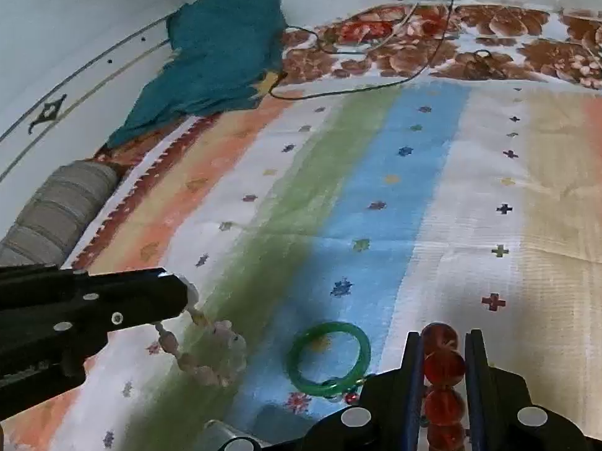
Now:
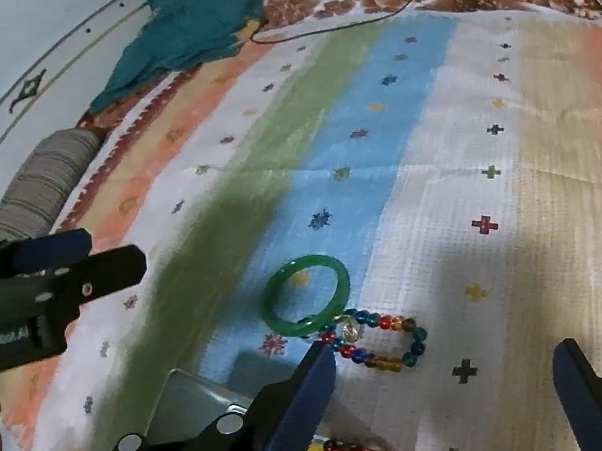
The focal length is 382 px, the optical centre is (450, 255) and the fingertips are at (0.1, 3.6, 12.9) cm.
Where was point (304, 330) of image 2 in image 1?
[328, 391]
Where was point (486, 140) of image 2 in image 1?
[495, 218]
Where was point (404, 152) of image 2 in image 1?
[419, 228]
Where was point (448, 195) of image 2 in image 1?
[460, 272]
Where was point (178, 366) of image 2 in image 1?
[208, 414]
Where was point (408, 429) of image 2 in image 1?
out of view
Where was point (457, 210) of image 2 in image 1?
[468, 287]
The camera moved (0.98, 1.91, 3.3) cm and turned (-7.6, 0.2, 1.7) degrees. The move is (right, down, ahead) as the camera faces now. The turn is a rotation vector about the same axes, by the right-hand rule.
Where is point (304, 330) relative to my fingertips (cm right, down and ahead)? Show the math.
Match in image 1: (328, 391)
Lens distortion: large, but it has little effect on this depth
With the camera's turn undone = (328, 391) rotated by (7.6, -0.2, -1.7) degrees = (334, 340)
Shift in x = 334 − 304 = 30 px
Pixels from centre = 334 − 450 = -116 px
Depth = (focal length × move right − pixels from centre × move ahead) ÷ shift = (382 × 0.98 − (-116) × 3.3) ÷ 30 = (374.36 − (-382.8)) ÷ 30 = 757.16 ÷ 30 = 25.2 cm
Right of the camera ≈ -10.3 cm
Down from the camera ≈ 5.3 cm
From the fingertips = (right, down, depth) − fingertips = (-10.3, 5.3, 25.2) − (0.1, 3.6, 12.9) = (-10.4, 1.7, 12.3) cm
Between the fingers? no
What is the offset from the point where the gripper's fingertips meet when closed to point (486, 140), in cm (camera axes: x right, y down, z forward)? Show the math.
Match in image 1: (495, 218)
Lens distortion: too large to triangulate
Depth ≈ 35.2 cm
Right of the camera ≈ 3.5 cm
Down from the camera ≈ -11.0 cm
From the fingertips = (right, down, depth) − fingertips = (3.5, -11.0, 35.2) − (0.1, 3.6, 12.9) = (3.4, -14.6, 22.3) cm
Between the fingers? no
